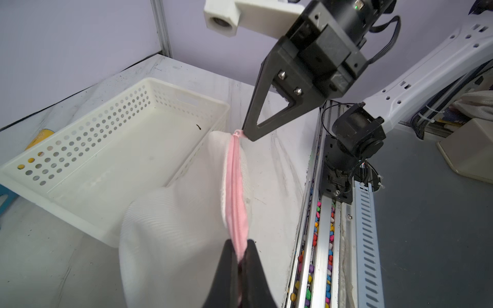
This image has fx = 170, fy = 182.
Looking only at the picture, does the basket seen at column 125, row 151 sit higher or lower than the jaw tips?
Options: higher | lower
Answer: higher
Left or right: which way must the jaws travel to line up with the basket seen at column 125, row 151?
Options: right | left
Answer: left
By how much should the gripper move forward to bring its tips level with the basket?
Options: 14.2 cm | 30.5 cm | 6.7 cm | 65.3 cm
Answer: 30.5 cm
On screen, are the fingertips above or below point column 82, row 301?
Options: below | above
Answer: above
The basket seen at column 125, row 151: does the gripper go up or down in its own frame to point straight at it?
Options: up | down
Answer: down
